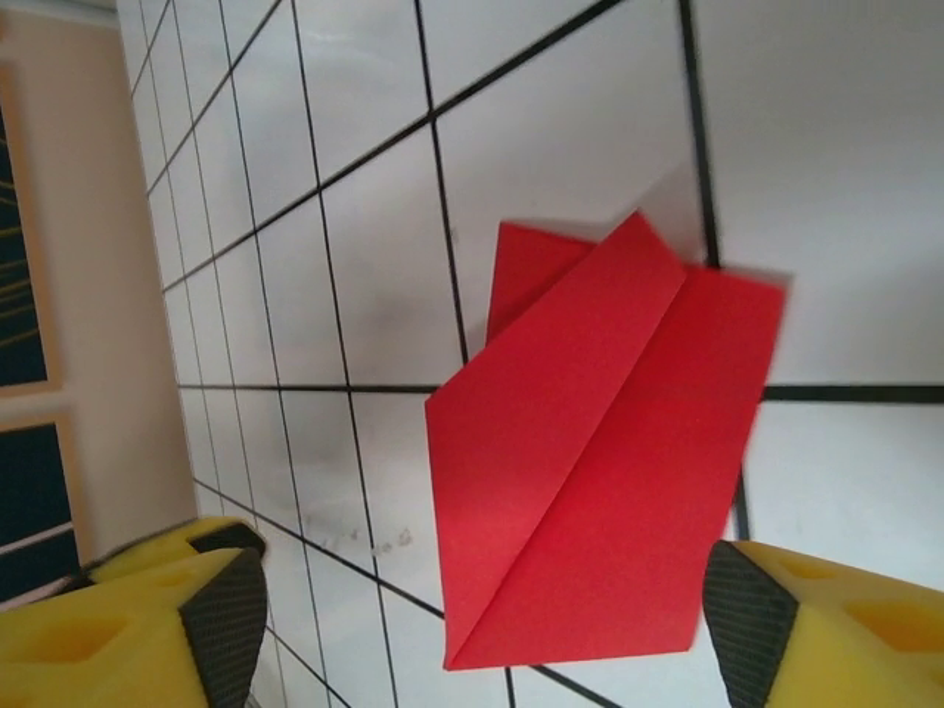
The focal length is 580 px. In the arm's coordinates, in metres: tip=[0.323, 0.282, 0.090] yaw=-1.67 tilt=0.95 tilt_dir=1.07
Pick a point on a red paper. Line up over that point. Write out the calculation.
Red paper: at (587, 441)
Spot straight below the gripper: (733, 472)
Error right in the picture ~ -0.039 m
Error up in the picture ~ 0.000 m
Picture right, in the arm's axes = (cos(yaw), sin(yaw)) = (cos(-1.67), sin(-1.67)) = (-0.099, -0.995)
Picture up, in the arm's axes = (-sin(yaw), cos(yaw)) = (0.995, -0.099)
Move = error right * picture right + error up * picture up = -0.039 * (-0.099, -0.995) + 0.000 * (0.995, -0.099) = (0.004, 0.039) m
New position = tip + move = (0.323, 0.282) + (0.004, 0.039) = (0.327, 0.321) m
Distance to move = sqrt(0.004**2 + 0.039**2) = 0.039 m
Lined up before the move (within 0.02 m)? 0.039 >= 0.02, so no
